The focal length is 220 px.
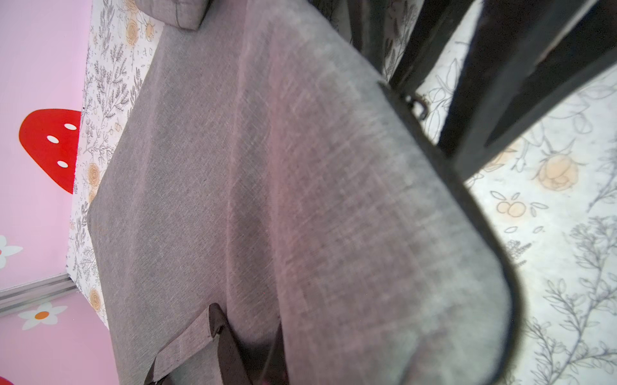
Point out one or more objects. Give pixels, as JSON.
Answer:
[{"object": "grey laptop bag", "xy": [267, 199]}]

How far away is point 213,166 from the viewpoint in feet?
0.454

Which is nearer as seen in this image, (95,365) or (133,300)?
(133,300)

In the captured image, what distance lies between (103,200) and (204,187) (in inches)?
10.07

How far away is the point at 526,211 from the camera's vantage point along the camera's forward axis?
0.420 ft

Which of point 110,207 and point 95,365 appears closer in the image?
point 110,207

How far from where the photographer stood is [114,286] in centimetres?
23.4

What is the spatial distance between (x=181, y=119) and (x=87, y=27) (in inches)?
13.43

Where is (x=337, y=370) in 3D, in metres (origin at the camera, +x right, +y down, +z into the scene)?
(0.009, 0.039, 0.052)

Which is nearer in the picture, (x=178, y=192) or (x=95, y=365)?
(x=178, y=192)

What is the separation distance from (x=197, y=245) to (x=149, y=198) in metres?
0.080

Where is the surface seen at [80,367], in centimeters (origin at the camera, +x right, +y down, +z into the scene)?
(-44.7, 32.0, 43.1)

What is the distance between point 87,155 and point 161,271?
35.1 cm

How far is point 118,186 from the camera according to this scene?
10.06 inches

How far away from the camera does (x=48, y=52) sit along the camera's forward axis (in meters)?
0.303

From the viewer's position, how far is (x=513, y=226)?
131 mm

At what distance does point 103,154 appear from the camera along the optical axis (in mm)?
341

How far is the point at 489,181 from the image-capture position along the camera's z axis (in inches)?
5.28
